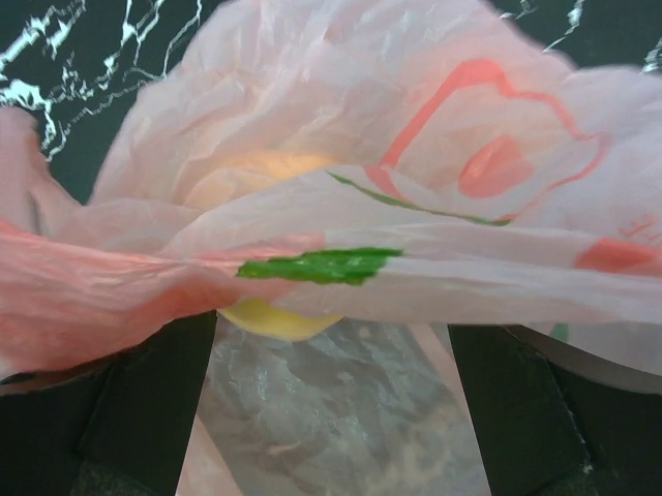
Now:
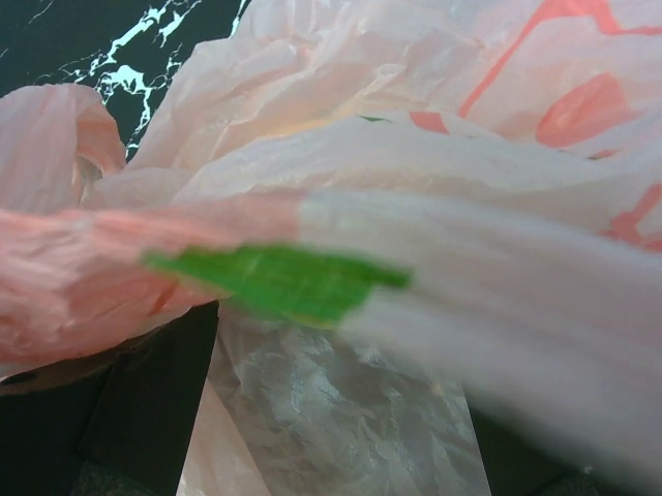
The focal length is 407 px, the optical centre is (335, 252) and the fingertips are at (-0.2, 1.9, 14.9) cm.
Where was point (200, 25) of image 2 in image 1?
[91, 34]
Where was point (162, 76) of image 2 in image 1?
[60, 88]
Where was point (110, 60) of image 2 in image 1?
[1, 77]
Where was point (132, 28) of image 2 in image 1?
[17, 41]
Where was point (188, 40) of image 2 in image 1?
[81, 49]
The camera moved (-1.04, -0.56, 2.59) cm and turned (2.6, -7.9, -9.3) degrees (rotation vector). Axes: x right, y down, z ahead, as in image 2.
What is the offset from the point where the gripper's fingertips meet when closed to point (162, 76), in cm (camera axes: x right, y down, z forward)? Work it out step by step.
Match in image 1: (60, 88)
Lens distortion: small, but the parallax is too slight for a reliable depth
Depth ≈ 22.8 cm
Right of the camera ≈ -9.8 cm
Down from the camera ≈ -10.0 cm
Offset = (right, down, depth) - fingertips = (-9.8, -10.0, 22.8) - (-0.2, 1.9, 14.9) = (-9.6, -11.9, 7.9) cm
Between the fingers? no
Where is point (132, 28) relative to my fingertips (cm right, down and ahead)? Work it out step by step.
Match in image 1: (17, 41)
Lens distortion: small
Without the rotation = (17, 41) rotated by (-2.6, 7.9, 9.3) degrees = (136, 41)
Shift in y = 41 - 28 = 13 px
Pixels from centre = 41 - 252 = -211 px
Depth = (focal length × move down - pixels from centre × move ahead) / shift = (407 × (-0.56) - (-211) × 2.59) / 13 = (-227.92 - (-546.49)) / 13 = 318.57 / 13 = 24.5 cm
Right of the camera ≈ -12.4 cm
Down from the camera ≈ -13.7 cm
Offset = (right, down, depth) - fingertips = (-12.4, -13.7, 24.5) - (-0.2, 1.9, 14.9) = (-12.2, -15.6, 9.6) cm
Between the fingers? no
